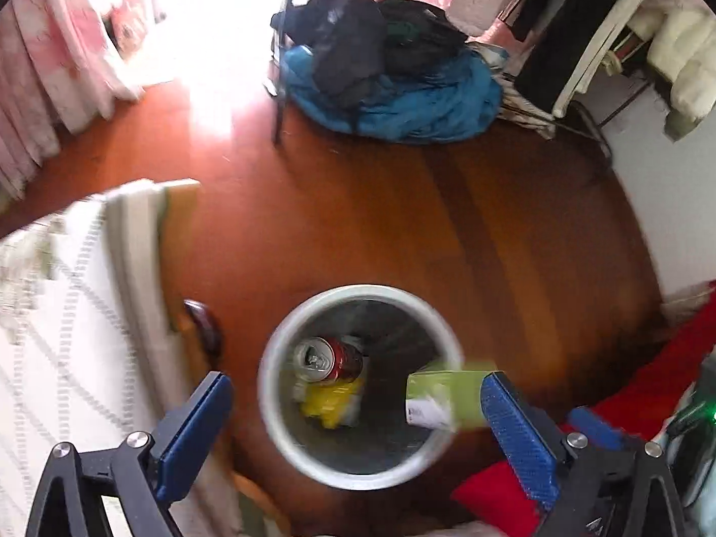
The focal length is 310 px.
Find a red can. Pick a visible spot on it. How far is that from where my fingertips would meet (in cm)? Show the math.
Where the fingertips would meet: pixel (354, 364), depth ~ 13.1 cm
Red can: pixel (320, 359), depth ~ 41.6 cm
Ahead = object depth - fingertip depth = 41.6 - 13.1 = 28.5 cm
Right of the fingertips ~ -4.7 cm
Down from the fingertips ~ 7.0 cm
Straight-line distance = sqrt(ahead**2 + right**2 + down**2) = sqrt(28.5**2 + (-4.7)**2 + 7.0**2) = 29.7 cm
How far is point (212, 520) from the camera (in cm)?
18.1
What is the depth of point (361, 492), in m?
0.543
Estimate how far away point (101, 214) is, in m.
0.175
